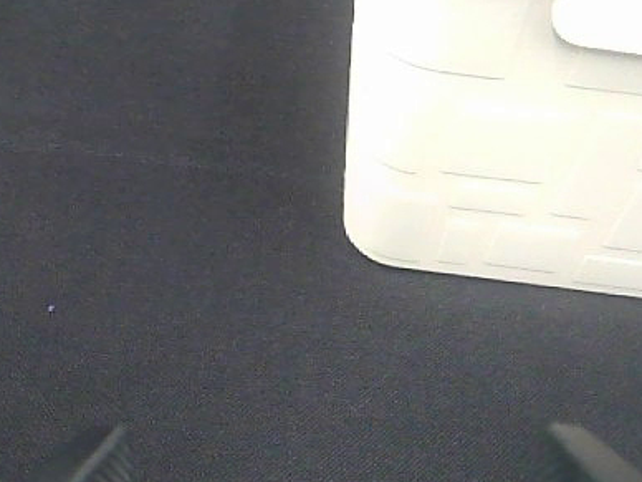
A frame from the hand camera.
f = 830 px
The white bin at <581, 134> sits 34.2 cm from the camera.
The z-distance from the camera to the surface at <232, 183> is 48.4 cm.
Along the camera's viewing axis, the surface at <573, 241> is 40.4 cm out.
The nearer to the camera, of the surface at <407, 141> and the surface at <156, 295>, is the surface at <407, 141>.
